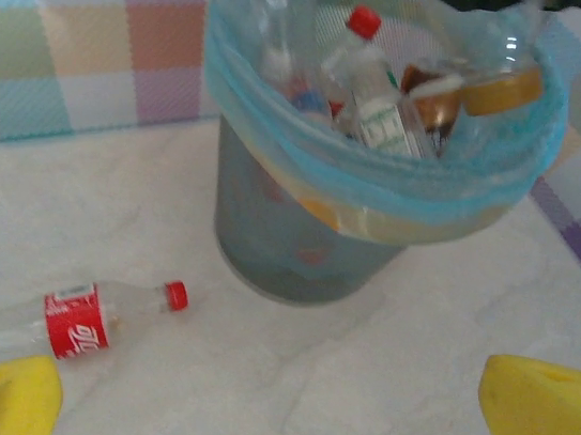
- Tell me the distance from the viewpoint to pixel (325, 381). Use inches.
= 17.5
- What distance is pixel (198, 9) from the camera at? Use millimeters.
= 479
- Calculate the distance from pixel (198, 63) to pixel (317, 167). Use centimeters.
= 36.7
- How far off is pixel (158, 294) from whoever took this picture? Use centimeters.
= 44.8
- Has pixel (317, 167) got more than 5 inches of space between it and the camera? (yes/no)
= yes
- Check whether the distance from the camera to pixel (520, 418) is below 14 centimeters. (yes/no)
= yes
